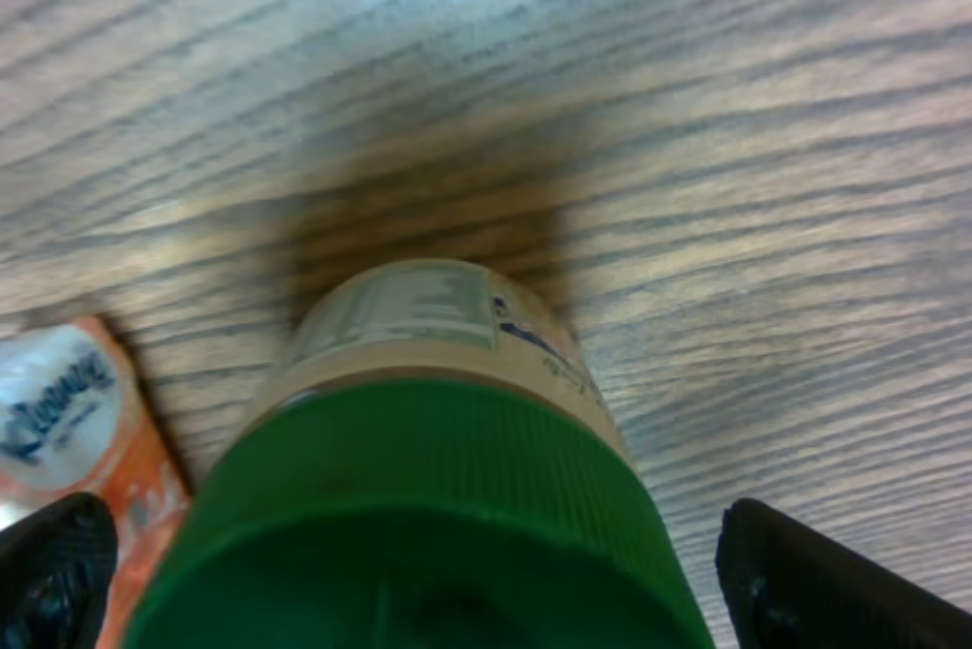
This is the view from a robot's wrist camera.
Operator: how much to nudge the hand left or right for the packet located at (24, 432)
Use inches. Reply in plain English.
Robot: Probably 2.7 inches left.
Operator: how far is the packet located at (24, 432) in front of gripper along the direction its pointing
Use inches. Reply in plain English.
Robot: Roughly 0.7 inches ahead of the tips.
Operator: how do i move the hand so it points straight at the round labelled container located at (423, 514), left/right and up/down
Use inches. Reply in plain English.
Robot: 0.0 inches right and 1.1 inches up.
